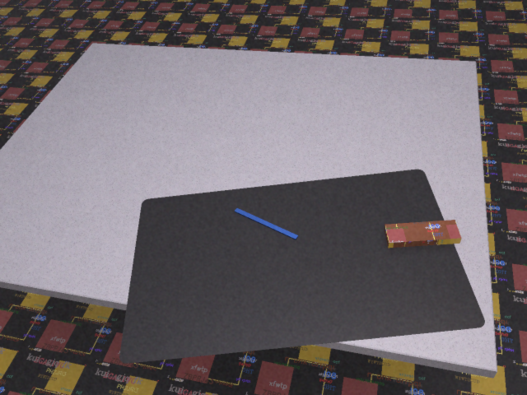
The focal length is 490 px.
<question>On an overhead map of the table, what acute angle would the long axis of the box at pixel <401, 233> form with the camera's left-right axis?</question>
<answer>1 deg</answer>
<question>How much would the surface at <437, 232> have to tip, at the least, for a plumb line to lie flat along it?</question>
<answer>90 deg</answer>
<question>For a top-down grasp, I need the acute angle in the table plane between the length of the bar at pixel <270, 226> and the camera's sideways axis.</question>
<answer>34 deg</answer>
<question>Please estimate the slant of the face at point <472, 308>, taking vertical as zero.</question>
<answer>90 deg</answer>
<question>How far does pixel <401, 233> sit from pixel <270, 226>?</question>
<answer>26.1 cm</answer>
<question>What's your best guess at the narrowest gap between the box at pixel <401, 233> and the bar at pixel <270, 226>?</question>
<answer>17.3 cm</answer>
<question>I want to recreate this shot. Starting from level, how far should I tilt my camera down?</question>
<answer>47 deg</answer>
